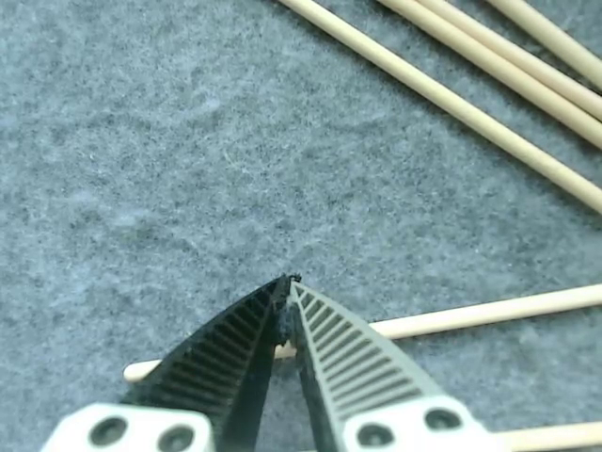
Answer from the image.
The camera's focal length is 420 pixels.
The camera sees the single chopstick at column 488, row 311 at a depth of 12 cm.
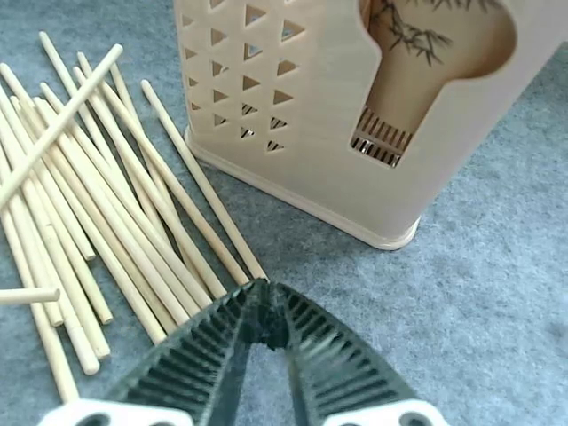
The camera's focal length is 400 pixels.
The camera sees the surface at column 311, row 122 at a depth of 17 cm.
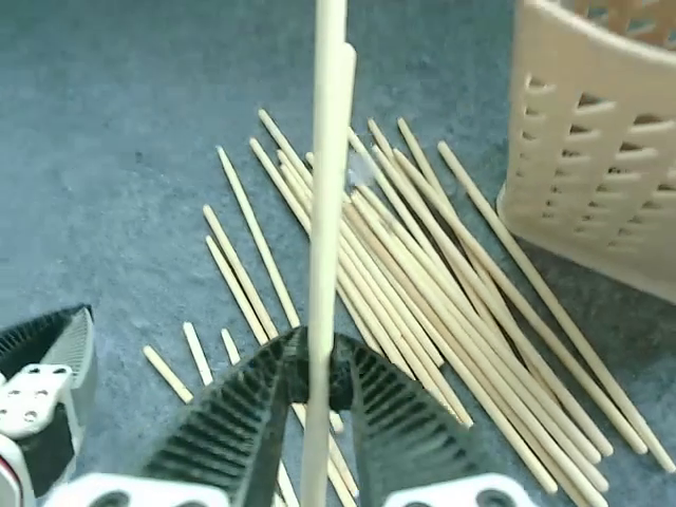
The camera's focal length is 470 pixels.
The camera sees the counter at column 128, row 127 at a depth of 35 cm.
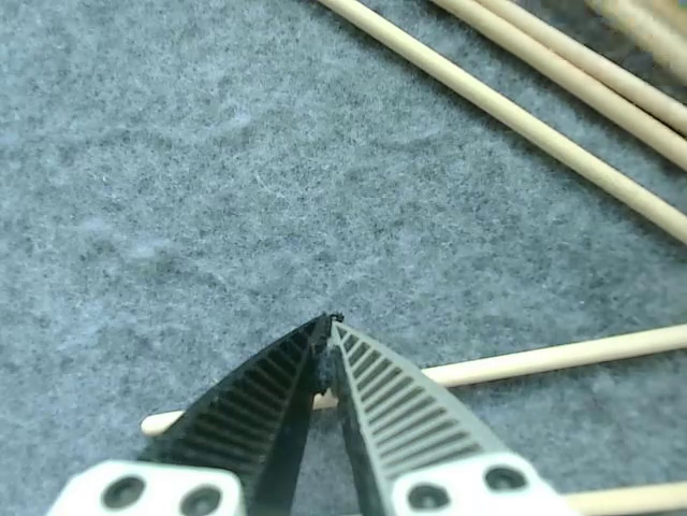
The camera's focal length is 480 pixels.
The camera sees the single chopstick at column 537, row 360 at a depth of 12 cm.
